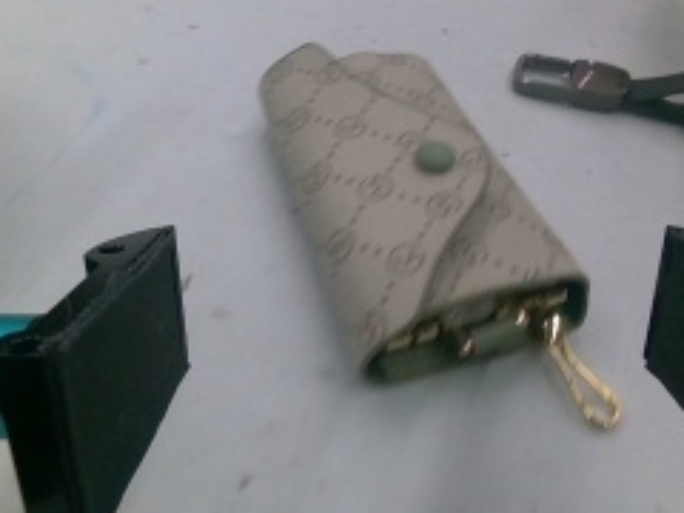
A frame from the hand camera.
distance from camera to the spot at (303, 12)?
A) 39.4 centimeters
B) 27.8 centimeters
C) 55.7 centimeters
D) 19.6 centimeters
B
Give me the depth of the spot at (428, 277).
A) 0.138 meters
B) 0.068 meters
A
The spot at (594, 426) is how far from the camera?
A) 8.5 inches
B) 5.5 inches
B
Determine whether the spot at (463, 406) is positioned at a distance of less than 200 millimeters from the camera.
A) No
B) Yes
B
